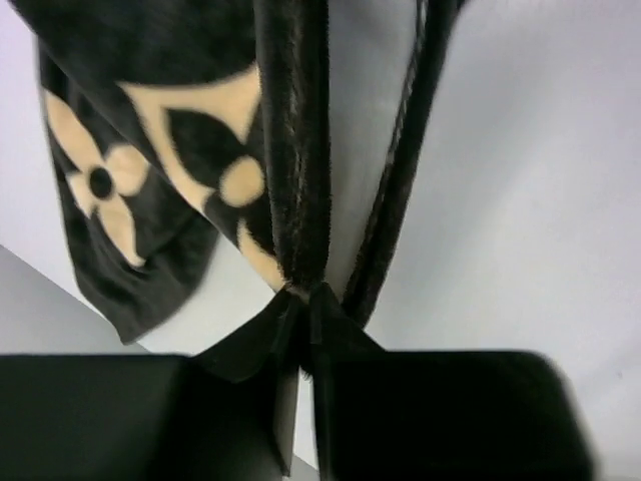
The depth of the surface at (442, 262) exceeds that of the surface at (575, 95) by 7.8 cm.
As the crow flies, the surface at (431, 119) to the surface at (120, 336) is 43.9 cm.
The distance from the camera to the surface at (396, 256) is 29.2 cm.
The straight-line distance between the surface at (575, 95) and the surface at (442, 344) is 19.5 cm.
In this image, the depth of the surface at (431, 119) is roughly 23.6 cm.
Between the surface at (442, 344) and the surface at (120, 336), the one lying at greater depth is the surface at (120, 336).
From the viewpoint of this photo, the surface at (494, 180) is 23.8 cm away.
